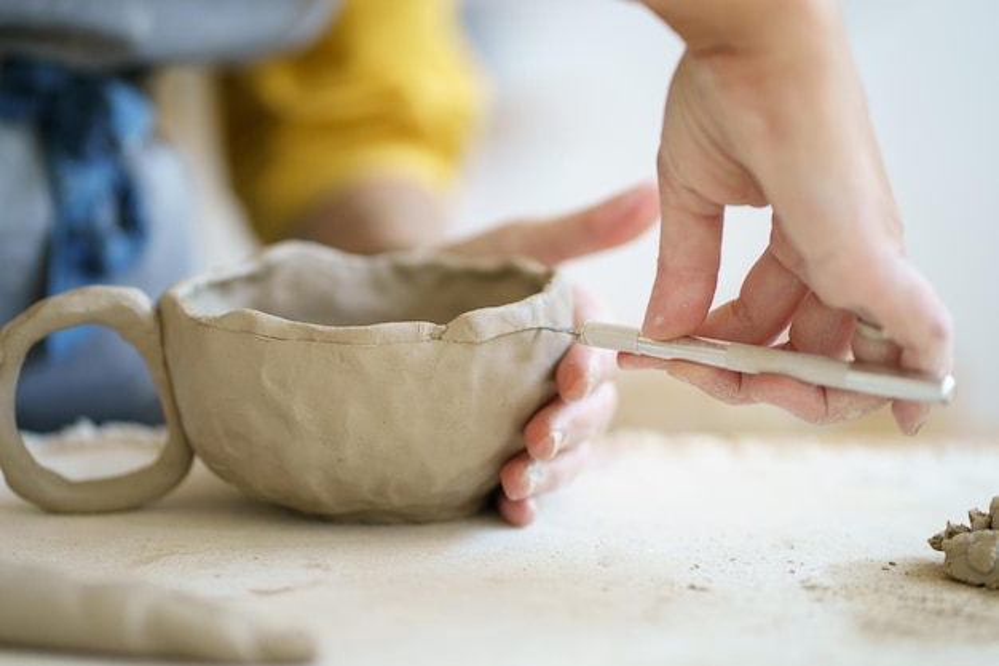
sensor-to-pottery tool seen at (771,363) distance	47.6 cm
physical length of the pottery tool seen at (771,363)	11.2 cm
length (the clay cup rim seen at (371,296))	13.7 cm
